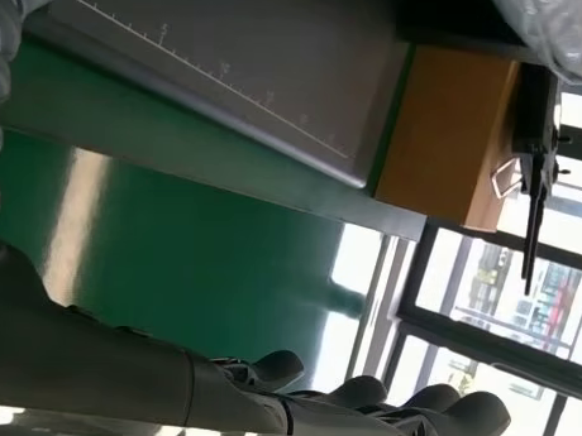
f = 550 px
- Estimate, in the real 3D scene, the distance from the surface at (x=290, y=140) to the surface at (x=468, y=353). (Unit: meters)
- 2.934 meters.
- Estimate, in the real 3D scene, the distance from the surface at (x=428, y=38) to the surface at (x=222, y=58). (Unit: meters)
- 0.257 meters.
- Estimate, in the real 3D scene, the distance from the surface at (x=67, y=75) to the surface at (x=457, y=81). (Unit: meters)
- 0.438 meters.
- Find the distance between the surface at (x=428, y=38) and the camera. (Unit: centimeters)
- 50.8 centimeters.
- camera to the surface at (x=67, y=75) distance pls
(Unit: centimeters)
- 27.6 centimeters.
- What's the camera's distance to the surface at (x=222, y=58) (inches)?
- 12.9 inches.
